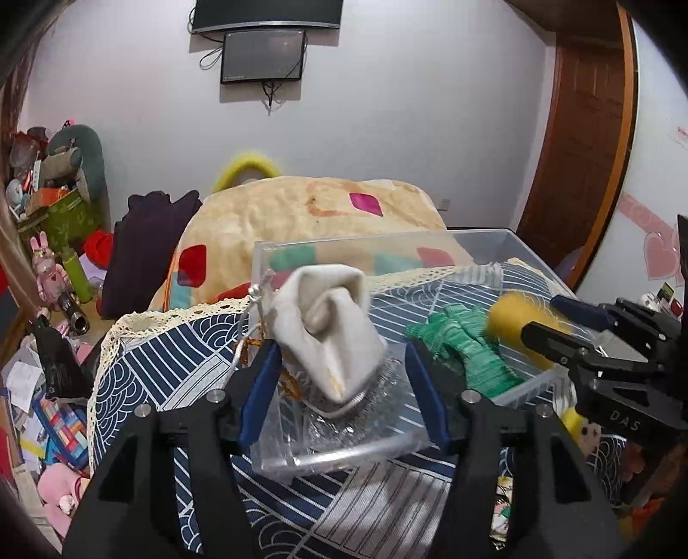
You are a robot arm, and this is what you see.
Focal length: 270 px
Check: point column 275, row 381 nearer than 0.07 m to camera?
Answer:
no
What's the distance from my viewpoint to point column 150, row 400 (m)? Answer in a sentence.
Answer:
Point column 150, row 400 is at a depth of 0.157 m.
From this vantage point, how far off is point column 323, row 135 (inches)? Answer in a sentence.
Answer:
The range from the camera to point column 323, row 135 is 49.4 in.
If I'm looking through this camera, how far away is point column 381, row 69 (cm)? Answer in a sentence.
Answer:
The camera is separated from point column 381, row 69 by 107.8 cm.
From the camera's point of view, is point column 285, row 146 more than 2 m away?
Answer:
no
